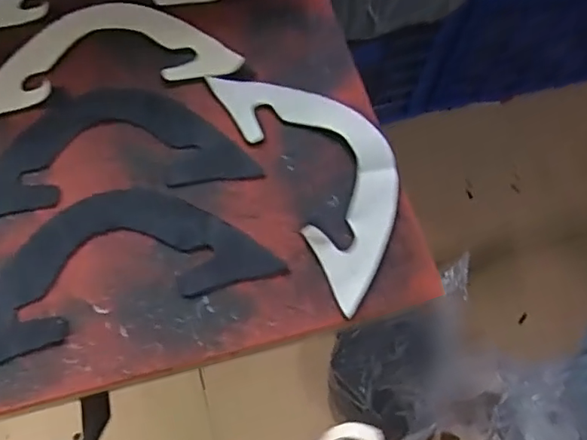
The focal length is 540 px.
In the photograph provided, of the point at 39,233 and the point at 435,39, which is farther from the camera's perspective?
the point at 435,39

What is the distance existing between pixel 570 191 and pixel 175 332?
1.106 m

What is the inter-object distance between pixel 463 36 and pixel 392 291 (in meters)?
0.982

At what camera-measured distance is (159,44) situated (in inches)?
21.79

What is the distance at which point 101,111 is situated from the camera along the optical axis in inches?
20.54

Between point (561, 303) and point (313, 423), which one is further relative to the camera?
point (561, 303)

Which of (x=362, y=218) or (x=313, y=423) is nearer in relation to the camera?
(x=362, y=218)

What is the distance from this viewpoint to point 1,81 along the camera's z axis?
52.3 centimetres

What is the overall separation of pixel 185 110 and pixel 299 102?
0.365 feet

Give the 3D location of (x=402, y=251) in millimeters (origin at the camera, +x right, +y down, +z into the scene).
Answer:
(94, 27, 473)

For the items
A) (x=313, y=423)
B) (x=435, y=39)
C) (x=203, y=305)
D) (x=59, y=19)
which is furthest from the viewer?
(x=435, y=39)

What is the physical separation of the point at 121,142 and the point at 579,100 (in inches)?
47.08

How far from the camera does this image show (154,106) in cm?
52.7

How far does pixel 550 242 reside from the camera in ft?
4.334

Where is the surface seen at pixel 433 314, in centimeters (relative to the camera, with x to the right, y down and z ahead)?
(27.2, 18.4, 105.8)

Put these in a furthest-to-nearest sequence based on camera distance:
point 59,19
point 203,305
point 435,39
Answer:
point 435,39, point 59,19, point 203,305

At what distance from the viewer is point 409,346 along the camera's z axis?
1.062 meters

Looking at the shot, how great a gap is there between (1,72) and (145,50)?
13.9 cm

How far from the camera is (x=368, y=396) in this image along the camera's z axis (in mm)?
1042

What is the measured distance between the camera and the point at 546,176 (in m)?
1.299

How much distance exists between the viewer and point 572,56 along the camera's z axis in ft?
4.707

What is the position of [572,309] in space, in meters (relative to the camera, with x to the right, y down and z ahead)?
(0.621, 0.199, 1.219)

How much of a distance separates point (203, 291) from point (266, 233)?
74mm
